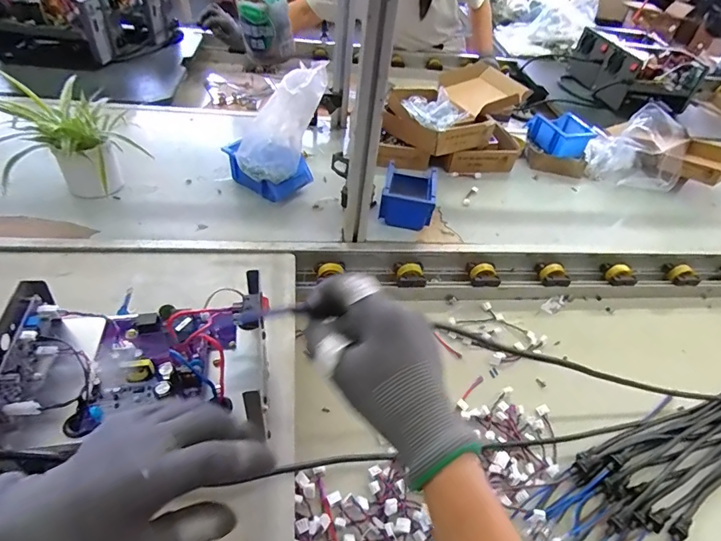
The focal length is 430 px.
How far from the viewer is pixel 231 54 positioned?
1.60 meters

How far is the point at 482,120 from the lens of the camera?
38.75 inches

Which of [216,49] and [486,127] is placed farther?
[216,49]

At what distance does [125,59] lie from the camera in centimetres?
134.6

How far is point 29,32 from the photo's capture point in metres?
1.22

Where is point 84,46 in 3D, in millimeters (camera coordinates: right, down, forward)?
(-788, -641, 1273)

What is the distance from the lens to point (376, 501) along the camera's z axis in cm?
55.6

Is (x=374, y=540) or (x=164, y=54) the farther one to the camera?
(x=164, y=54)

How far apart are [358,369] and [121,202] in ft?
2.54

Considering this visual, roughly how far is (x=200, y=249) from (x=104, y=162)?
0.26 metres

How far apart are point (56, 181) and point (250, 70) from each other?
890mm

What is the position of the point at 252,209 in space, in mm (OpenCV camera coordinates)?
(-211, -120, 856)

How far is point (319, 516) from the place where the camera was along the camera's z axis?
1.741 feet

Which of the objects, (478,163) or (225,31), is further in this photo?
(225,31)

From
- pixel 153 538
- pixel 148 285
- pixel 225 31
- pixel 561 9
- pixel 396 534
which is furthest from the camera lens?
pixel 561 9

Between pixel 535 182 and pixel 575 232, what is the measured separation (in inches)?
6.54

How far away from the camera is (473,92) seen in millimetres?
1083

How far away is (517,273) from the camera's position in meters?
0.86

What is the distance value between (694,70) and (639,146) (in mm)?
620

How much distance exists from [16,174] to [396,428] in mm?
869

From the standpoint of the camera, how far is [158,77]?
1298 millimetres

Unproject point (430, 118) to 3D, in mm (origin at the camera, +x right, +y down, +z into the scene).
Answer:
(158, -341, 966)

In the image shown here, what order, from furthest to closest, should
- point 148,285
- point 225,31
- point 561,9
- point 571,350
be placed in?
point 561,9, point 225,31, point 571,350, point 148,285
